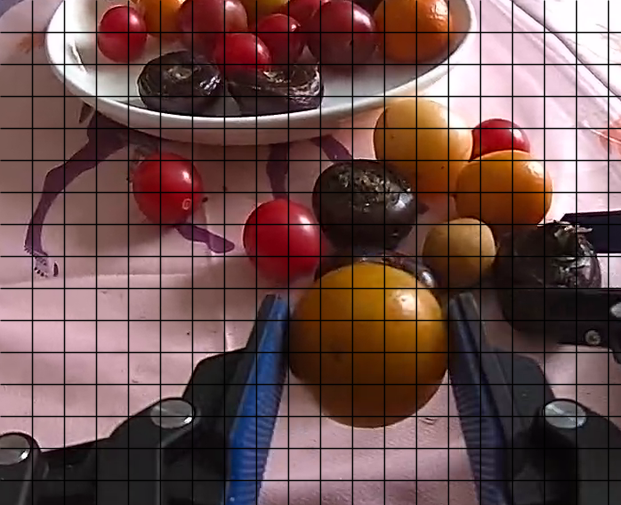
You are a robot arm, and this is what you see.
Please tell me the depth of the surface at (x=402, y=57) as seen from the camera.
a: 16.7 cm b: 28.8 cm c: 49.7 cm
b
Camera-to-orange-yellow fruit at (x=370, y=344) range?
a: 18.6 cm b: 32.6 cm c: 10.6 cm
c
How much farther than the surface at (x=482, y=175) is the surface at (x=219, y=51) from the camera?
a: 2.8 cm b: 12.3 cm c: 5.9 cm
c
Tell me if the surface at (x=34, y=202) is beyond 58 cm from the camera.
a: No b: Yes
a
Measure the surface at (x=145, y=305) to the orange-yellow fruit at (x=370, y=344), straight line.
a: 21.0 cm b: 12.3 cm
b
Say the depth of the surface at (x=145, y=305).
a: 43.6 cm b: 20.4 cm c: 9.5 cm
b
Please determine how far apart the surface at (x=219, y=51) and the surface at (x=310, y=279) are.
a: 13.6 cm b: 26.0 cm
a
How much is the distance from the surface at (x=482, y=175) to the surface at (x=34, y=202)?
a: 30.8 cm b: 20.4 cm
b
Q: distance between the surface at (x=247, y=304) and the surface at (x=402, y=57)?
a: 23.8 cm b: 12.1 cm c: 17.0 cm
c
